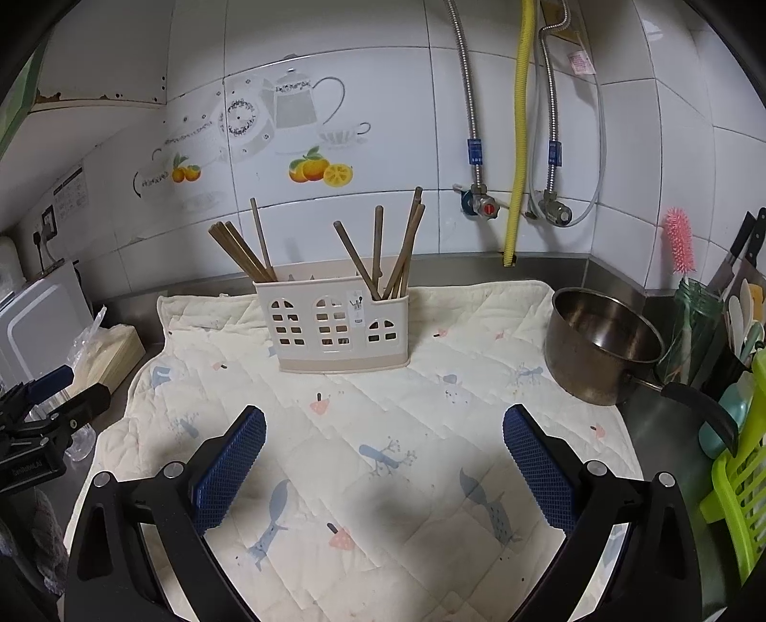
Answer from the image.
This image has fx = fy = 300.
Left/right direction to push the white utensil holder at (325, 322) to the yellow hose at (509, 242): right.
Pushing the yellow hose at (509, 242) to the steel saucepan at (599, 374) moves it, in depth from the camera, closer
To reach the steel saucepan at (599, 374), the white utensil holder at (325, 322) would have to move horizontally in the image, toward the right.
